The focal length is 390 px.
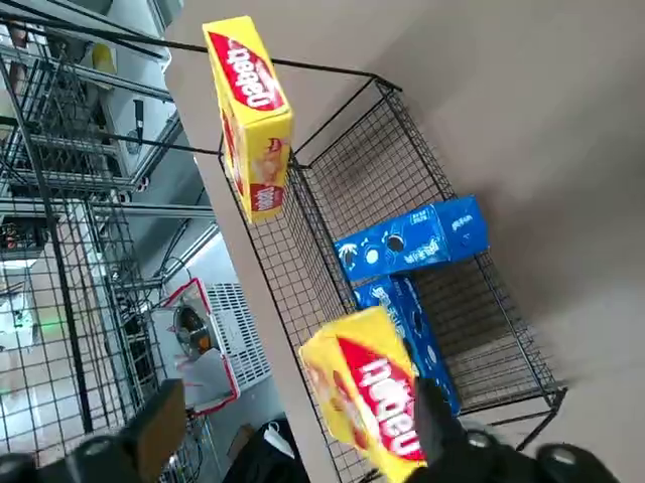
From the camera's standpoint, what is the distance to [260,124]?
0.863 feet

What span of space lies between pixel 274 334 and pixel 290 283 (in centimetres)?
9.9

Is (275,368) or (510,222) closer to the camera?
(510,222)

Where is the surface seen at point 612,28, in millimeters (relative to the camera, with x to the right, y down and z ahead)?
(268, -200, 361)

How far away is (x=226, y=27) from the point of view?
27.7 cm

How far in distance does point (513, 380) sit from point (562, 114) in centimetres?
28.4

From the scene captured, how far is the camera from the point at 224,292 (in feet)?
5.378

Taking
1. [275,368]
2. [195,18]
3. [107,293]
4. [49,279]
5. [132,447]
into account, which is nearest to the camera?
[132,447]

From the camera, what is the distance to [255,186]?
35.4 cm

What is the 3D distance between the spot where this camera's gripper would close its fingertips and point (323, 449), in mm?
518

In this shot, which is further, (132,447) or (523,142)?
(523,142)

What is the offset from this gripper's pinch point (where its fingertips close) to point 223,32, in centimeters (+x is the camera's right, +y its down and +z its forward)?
(-6.3, -20.4, 12.0)

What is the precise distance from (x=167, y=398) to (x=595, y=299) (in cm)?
40.1

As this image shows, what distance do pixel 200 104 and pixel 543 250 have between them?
0.664 meters

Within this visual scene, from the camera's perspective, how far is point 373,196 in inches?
20.74

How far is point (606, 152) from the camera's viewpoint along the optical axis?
0.366m

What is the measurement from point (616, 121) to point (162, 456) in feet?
1.447

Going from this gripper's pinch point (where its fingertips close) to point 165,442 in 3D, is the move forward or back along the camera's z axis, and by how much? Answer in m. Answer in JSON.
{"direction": "back", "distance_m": 0.034}

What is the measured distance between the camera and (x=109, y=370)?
3.695ft

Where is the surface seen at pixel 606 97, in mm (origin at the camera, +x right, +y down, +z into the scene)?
(266, -138, 365)

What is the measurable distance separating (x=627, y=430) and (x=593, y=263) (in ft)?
0.519

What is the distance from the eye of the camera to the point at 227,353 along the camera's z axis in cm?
150.9

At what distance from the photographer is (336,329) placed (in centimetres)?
21.4

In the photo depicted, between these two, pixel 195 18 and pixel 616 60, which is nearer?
pixel 616 60

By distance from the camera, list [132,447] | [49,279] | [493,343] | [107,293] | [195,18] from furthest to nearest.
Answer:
[49,279] > [107,293] > [195,18] > [493,343] > [132,447]

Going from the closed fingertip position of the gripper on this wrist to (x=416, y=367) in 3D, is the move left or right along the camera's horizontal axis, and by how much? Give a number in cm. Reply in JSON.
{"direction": "right", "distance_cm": 11.1}

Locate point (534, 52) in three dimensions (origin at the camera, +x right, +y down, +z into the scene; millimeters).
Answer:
(218, -198, 401)
